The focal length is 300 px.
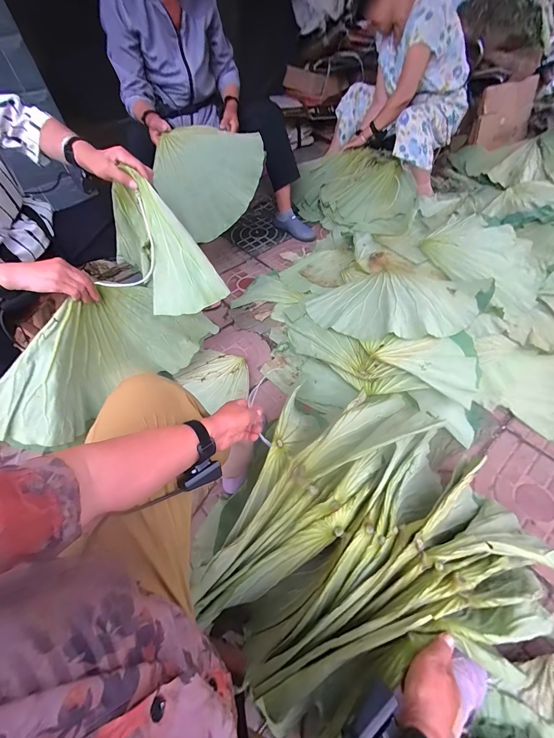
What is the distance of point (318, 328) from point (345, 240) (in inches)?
30.57

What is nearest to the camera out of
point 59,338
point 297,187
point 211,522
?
point 59,338

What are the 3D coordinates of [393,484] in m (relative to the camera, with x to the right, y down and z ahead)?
(0.247, 0.246, 0.639)

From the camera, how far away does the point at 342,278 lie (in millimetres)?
1209

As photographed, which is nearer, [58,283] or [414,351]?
[58,283]

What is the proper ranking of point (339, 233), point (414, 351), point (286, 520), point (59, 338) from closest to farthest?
point (286, 520), point (59, 338), point (414, 351), point (339, 233)

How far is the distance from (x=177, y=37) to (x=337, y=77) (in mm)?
1349

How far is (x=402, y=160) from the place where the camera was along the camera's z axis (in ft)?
5.080

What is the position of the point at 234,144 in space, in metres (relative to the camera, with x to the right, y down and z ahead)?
(-0.165, -0.865, 1.137)

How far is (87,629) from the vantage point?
22.9 cm

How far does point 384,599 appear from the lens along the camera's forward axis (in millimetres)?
523

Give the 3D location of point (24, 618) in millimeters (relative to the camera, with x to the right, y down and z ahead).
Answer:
(-172, 170, 203)

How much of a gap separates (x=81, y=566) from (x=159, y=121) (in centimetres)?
138.6

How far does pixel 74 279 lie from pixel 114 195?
0.222 metres

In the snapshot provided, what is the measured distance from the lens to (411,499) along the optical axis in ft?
2.343

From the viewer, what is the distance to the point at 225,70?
137.5 cm

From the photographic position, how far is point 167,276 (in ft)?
2.277

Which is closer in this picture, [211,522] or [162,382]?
[162,382]

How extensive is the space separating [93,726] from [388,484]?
0.565 m

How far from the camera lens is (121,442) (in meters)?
0.388

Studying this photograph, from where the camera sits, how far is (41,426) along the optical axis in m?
0.691

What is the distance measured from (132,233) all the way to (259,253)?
882 millimetres

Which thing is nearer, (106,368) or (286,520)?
(286,520)
